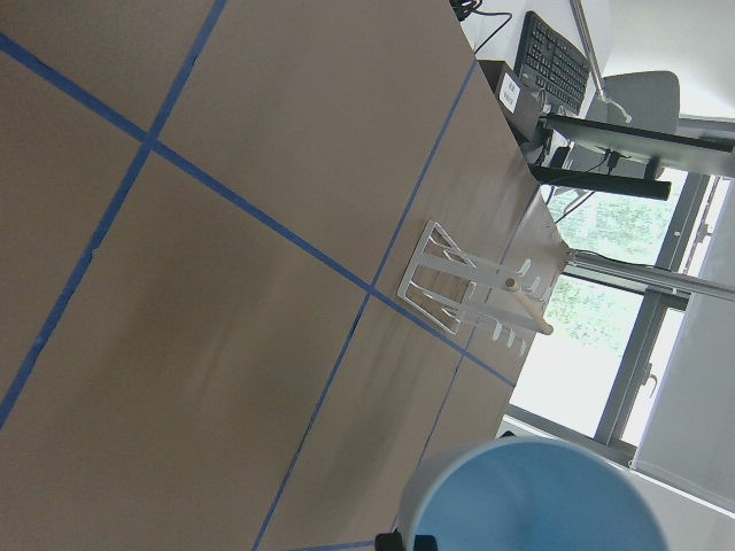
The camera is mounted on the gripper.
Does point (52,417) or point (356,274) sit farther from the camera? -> point (356,274)
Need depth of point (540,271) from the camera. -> 132.9 cm
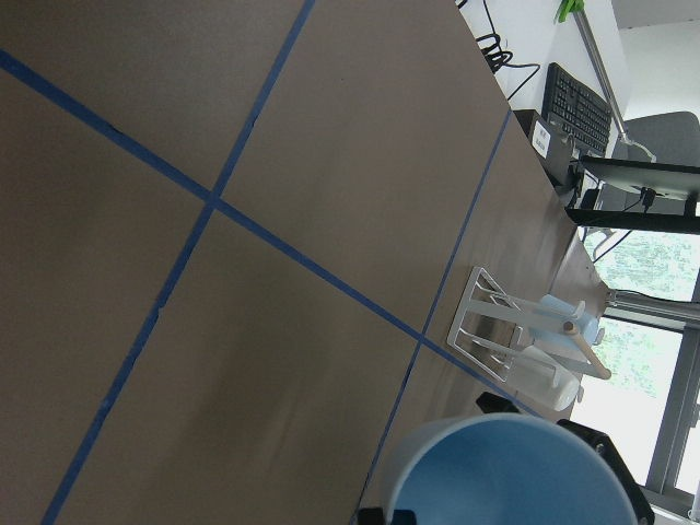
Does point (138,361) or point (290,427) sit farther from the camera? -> point (290,427)
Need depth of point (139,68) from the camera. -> 37.6 cm
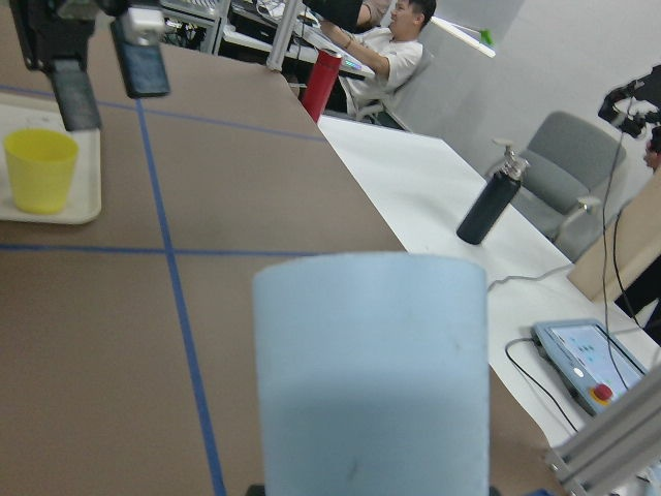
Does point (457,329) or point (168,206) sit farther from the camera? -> point (168,206)
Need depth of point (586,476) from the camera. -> 51.1 cm
